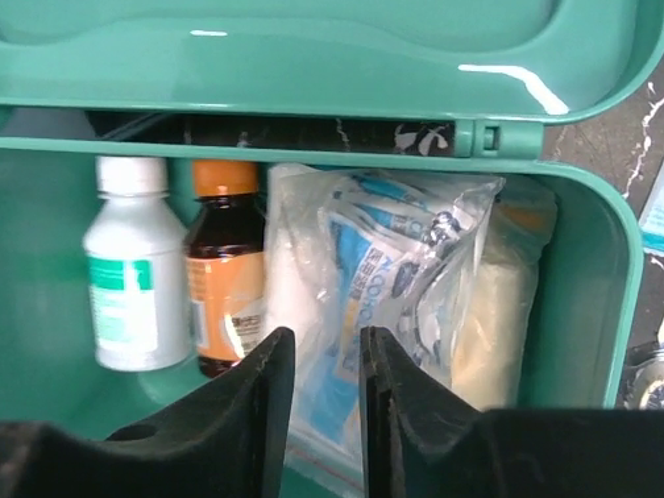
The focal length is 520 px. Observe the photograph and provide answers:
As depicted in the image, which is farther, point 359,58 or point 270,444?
point 359,58

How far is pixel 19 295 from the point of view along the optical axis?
211mm

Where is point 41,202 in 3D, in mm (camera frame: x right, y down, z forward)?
(-120, -19, 219)

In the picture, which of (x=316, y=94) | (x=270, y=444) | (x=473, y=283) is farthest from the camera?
(x=473, y=283)

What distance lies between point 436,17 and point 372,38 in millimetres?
20

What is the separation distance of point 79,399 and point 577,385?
0.222 meters

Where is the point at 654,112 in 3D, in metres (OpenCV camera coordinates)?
(0.137, -0.058, 0.216)

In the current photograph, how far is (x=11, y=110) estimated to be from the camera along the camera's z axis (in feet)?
0.497

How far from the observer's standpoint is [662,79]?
0.700 feet

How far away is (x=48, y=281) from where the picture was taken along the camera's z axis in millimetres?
226

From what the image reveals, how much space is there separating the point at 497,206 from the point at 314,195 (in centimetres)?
6.7

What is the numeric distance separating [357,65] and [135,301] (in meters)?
0.156

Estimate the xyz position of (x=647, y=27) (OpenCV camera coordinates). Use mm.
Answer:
(72, -51, 117)

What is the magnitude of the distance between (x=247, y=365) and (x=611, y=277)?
0.294 ft

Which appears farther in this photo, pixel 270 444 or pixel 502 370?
pixel 502 370

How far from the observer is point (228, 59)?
140 millimetres

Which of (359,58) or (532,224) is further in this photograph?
(532,224)

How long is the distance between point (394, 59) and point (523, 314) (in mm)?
107

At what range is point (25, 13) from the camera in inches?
6.50

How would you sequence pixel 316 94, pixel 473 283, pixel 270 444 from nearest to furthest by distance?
1. pixel 270 444
2. pixel 316 94
3. pixel 473 283

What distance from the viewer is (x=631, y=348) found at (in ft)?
0.774

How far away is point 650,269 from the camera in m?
0.228

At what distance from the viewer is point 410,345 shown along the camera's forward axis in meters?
0.170
